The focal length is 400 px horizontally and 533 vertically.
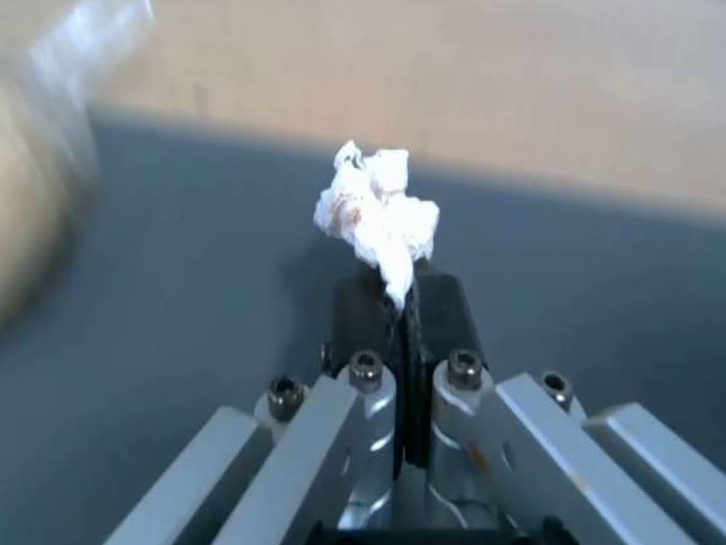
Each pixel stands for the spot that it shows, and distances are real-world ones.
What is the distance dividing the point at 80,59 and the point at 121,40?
0.069ft

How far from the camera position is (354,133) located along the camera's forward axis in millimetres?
181

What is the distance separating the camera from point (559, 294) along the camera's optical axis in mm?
149

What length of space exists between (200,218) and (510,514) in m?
0.119

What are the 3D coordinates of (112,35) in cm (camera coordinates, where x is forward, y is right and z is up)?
(19.5, -12.5, 8.8)

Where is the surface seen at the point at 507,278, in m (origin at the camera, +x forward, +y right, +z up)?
(0.149, 0.053, -0.001)

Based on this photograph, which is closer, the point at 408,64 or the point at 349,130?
the point at 349,130

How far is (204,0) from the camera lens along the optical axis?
8.83 inches

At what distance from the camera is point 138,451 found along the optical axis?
0.102 meters

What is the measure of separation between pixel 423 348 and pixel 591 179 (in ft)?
0.442

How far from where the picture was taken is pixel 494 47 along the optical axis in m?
0.240

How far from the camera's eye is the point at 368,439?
8.9 centimetres

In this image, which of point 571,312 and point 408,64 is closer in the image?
point 571,312

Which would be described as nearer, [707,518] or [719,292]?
[707,518]

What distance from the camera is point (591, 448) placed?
0.226 feet

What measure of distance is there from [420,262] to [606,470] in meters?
0.071

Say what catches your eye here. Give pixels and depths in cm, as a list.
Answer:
- crumpled white tissue (378, 212): 12.7 cm

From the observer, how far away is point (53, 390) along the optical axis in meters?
0.106
